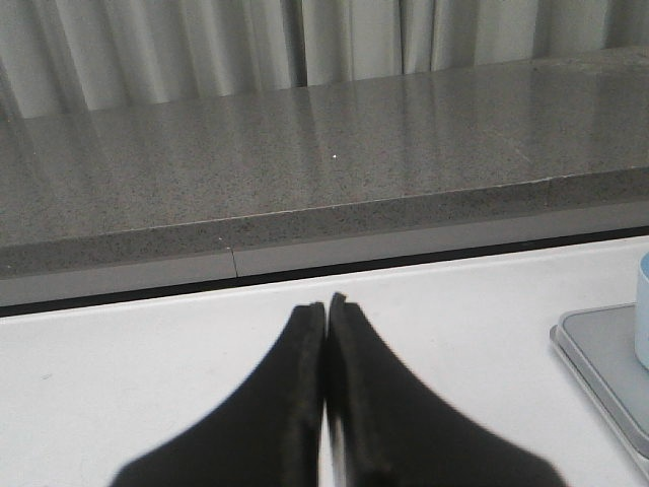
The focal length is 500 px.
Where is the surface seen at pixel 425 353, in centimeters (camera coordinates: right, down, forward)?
(9.6, 12.8, 48.0)

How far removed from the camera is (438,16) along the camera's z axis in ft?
3.503

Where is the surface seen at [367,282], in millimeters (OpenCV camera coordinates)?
(50, 73, 590)

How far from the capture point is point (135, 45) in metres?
1.057

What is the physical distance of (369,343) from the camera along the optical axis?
0.321 ft

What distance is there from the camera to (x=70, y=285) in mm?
593

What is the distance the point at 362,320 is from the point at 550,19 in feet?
4.061

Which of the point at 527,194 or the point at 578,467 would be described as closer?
the point at 578,467

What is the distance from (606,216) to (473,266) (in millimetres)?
173

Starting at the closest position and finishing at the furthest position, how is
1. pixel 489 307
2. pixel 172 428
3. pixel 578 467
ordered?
pixel 578 467, pixel 172 428, pixel 489 307

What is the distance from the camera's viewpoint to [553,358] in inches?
18.02

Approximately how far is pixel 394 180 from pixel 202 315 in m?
0.278

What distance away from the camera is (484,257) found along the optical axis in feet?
2.012

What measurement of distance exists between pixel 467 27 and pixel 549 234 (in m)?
0.686

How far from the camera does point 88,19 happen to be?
40.59 inches

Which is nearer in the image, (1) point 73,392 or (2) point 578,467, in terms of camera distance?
(2) point 578,467

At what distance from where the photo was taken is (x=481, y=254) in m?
0.615

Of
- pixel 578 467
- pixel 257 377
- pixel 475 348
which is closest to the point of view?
pixel 257 377

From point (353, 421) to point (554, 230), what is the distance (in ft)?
1.967

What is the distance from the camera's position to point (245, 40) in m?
1.102

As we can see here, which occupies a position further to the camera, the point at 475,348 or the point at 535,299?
the point at 535,299

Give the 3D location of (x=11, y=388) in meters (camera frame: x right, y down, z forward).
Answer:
(-0.308, 0.164, 0.492)

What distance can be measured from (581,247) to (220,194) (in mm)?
450
